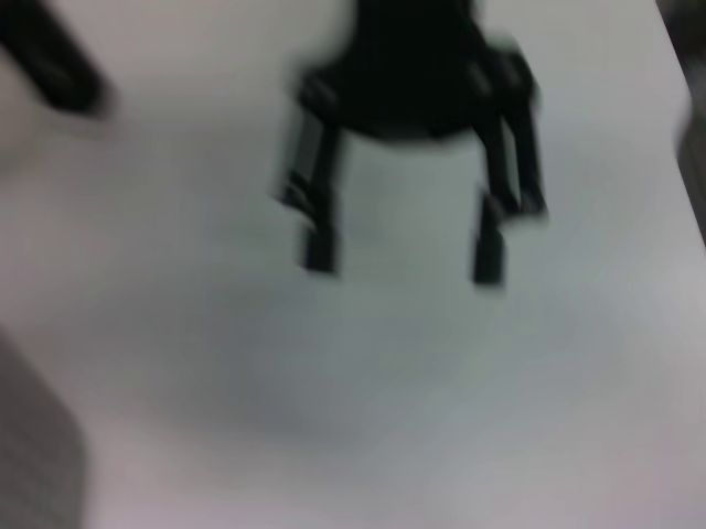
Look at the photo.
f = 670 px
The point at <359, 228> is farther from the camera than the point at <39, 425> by 5 in.
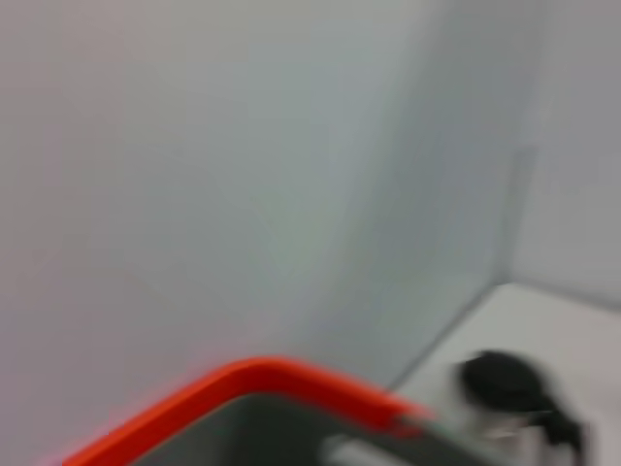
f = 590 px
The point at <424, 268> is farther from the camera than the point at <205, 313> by 11 in.
